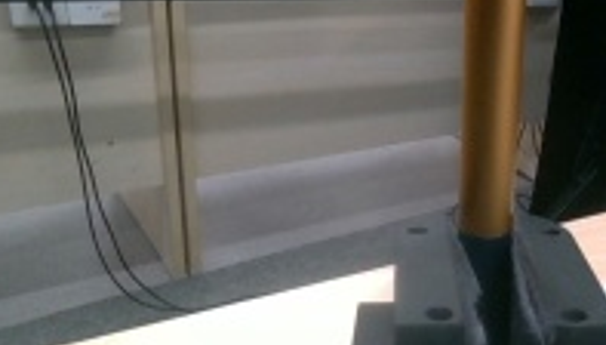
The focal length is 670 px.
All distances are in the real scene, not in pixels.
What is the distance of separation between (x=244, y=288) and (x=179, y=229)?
0.682 feet

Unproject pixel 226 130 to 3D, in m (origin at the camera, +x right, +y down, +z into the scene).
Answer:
(-0.161, -0.088, 1.519)

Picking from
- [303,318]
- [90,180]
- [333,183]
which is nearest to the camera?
[303,318]

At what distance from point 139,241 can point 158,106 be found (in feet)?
1.484

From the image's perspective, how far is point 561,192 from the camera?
1.509m

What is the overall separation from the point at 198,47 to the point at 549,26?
3.169 feet

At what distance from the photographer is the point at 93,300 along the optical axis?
153.8 cm

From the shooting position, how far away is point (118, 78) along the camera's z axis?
1.350 metres

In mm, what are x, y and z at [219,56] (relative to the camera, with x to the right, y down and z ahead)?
(-163, -234, 1441)

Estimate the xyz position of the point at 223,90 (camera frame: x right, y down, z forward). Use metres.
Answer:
(-0.162, -0.169, 1.478)

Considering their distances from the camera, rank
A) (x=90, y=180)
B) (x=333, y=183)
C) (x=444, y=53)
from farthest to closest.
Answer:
(x=333, y=183) → (x=444, y=53) → (x=90, y=180)

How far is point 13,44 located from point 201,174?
1.478ft

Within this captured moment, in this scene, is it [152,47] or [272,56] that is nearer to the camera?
[152,47]

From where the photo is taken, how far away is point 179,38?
1.379 metres

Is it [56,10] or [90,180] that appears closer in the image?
[56,10]

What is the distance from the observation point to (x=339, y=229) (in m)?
1.848

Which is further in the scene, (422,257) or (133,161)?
(133,161)

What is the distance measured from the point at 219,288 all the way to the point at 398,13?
0.771 metres

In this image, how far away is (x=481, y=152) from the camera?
9.5 cm

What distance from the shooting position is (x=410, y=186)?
199.2 centimetres

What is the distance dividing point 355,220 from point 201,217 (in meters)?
0.429

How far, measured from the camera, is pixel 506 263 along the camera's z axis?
99 mm

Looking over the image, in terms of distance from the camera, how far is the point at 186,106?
4.753 ft
